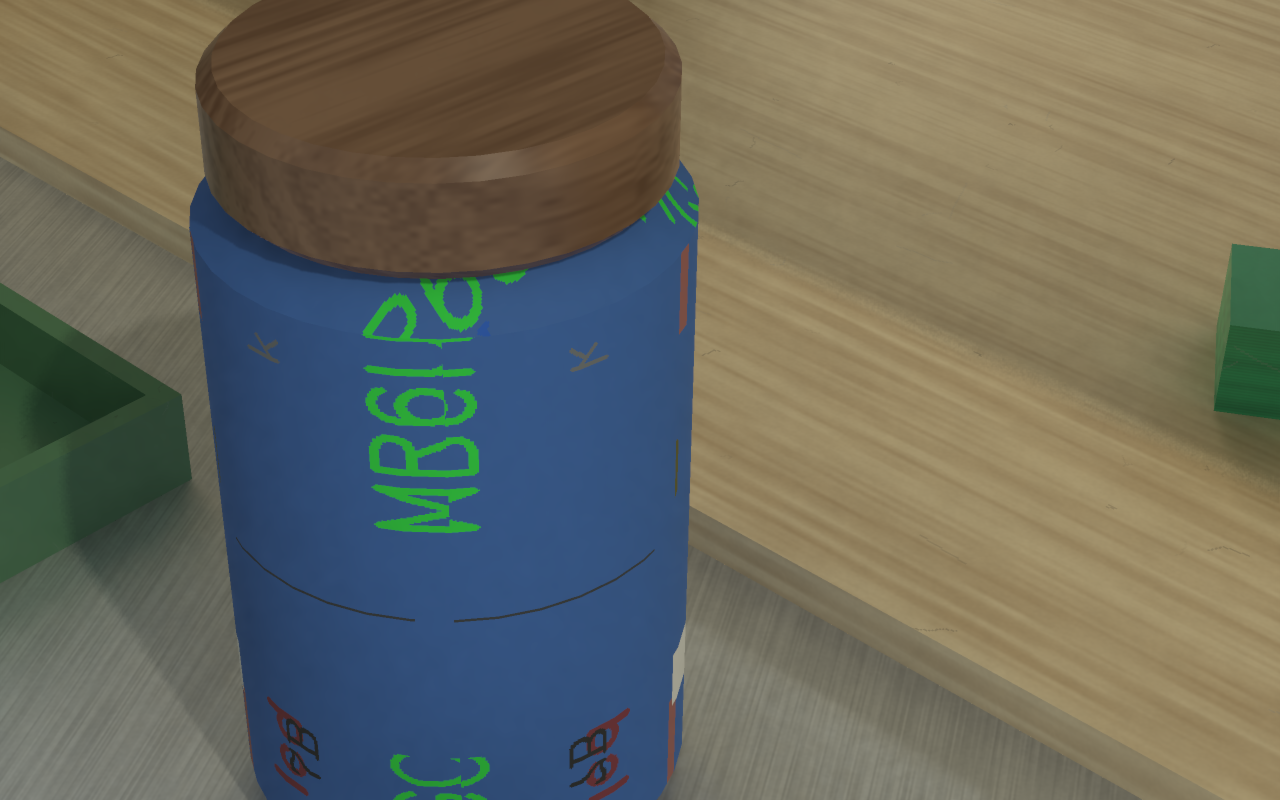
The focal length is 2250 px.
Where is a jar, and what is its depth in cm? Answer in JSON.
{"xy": [451, 392], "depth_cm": 25.0}
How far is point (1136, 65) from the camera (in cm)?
49.3
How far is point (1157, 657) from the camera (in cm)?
33.0
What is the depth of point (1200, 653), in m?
0.331
